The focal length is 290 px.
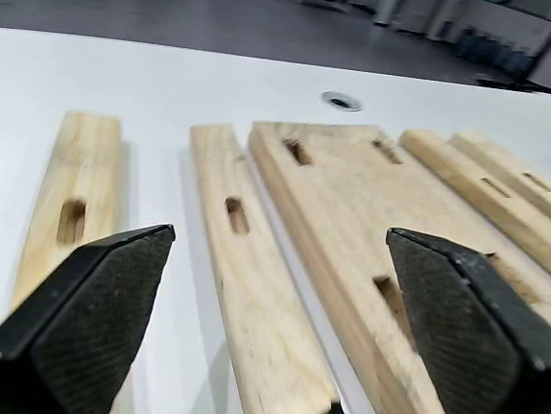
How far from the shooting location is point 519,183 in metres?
0.283

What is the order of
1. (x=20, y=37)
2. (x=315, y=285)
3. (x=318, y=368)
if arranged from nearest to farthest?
(x=318, y=368) → (x=315, y=285) → (x=20, y=37)

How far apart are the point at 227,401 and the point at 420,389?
80 millimetres

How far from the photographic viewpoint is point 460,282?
0.059 meters

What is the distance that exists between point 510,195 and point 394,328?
0.222m

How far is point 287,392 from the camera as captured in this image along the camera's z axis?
0.331ft

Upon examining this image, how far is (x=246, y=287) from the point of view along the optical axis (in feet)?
0.436

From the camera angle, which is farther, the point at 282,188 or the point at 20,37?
the point at 20,37

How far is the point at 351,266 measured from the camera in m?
0.151

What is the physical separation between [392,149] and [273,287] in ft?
0.623

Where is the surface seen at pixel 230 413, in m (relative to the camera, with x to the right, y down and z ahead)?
(-0.018, 0.085, 0.116)

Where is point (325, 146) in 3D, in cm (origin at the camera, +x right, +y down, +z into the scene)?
(4.2, -5.1, 24.5)

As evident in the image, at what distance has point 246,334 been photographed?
0.380ft

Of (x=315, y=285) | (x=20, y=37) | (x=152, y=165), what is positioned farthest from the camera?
(x=20, y=37)

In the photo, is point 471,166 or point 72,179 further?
point 471,166

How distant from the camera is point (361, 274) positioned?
14.8 centimetres

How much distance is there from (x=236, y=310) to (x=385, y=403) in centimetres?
7.5

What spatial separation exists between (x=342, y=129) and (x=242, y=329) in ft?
0.705

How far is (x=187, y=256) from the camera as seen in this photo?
171 millimetres

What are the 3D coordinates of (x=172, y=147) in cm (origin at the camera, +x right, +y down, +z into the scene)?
(-8.6, -5.0, 25.1)

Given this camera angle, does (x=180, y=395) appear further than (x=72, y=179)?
No

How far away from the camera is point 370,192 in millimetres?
205
